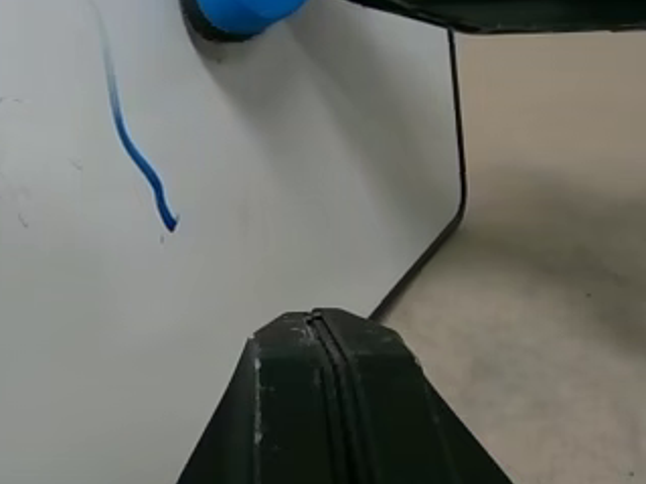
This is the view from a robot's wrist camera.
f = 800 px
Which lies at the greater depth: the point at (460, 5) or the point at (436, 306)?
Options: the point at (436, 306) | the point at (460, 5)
the point at (436, 306)
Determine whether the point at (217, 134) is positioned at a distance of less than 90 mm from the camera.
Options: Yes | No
No
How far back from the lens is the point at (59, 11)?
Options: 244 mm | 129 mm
129 mm
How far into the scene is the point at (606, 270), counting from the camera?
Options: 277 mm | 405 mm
277 mm
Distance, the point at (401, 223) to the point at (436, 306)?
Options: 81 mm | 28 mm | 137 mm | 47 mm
28 mm
